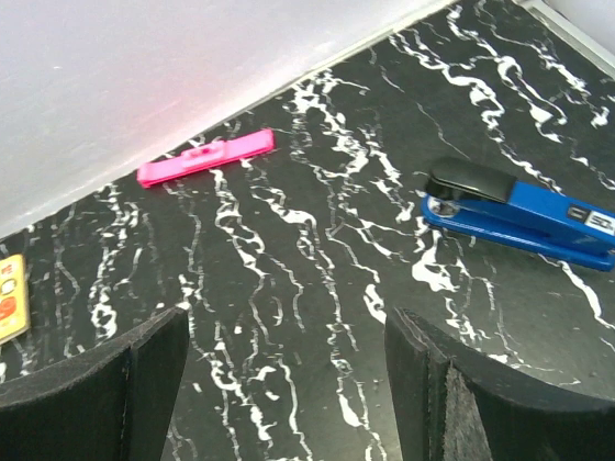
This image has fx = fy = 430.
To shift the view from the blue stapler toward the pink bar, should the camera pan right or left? Left.
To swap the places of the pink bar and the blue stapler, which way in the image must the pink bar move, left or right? Right.
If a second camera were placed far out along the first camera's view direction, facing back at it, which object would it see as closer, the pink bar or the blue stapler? The pink bar.
